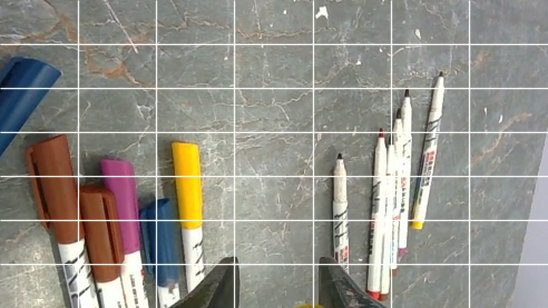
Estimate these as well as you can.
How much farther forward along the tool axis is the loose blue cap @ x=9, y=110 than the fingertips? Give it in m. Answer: It's 0.040 m.
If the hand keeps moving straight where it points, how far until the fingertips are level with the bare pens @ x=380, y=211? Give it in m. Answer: Roughly 0.127 m ahead of the tips.
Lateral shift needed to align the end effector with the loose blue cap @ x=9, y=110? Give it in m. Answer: It comes to 0.091 m to the left.
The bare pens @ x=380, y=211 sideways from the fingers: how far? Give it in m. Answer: It's 0.076 m to the right.
